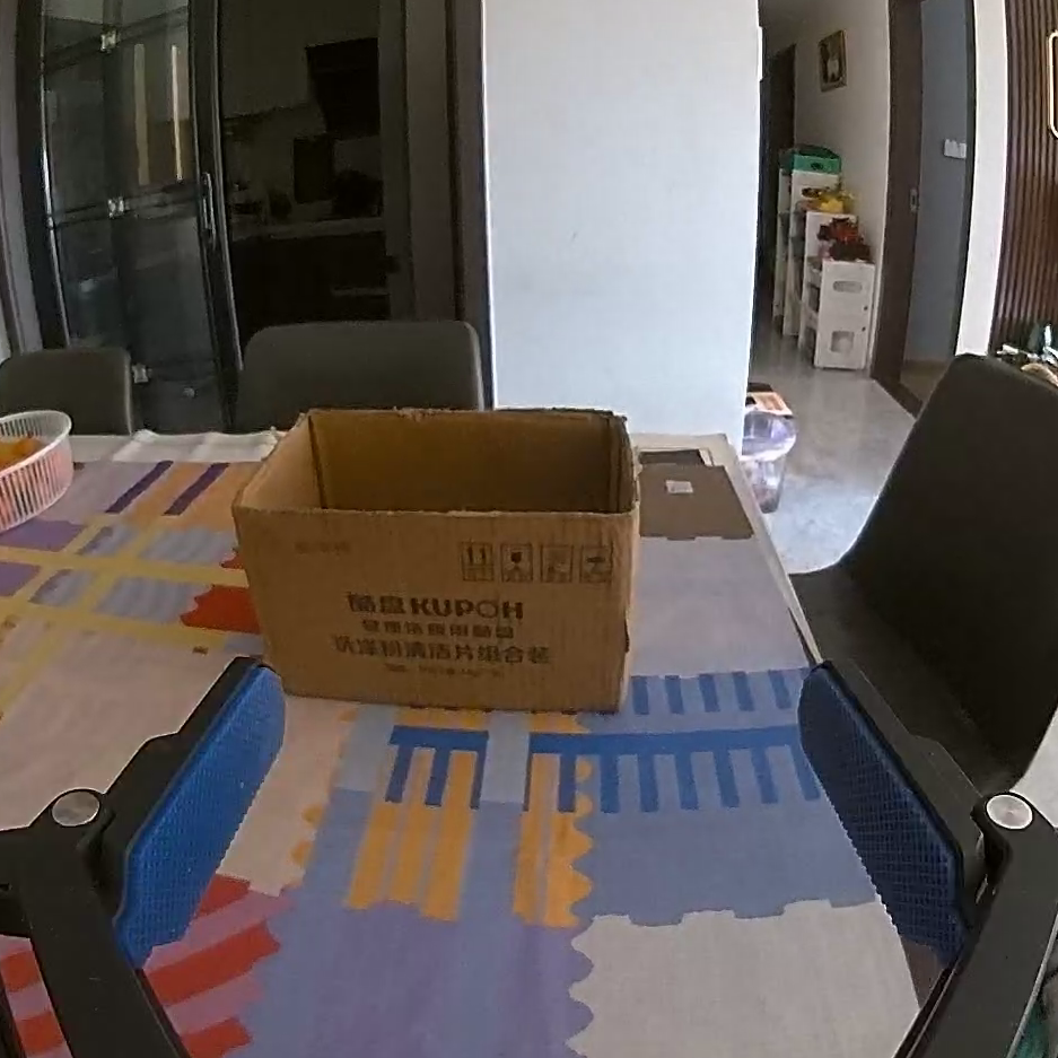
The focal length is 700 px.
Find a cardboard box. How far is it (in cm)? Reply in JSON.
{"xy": [448, 577], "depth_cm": 38.1}
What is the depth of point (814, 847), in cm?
31.8
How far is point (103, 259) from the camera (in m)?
1.71
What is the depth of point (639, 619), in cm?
51.9
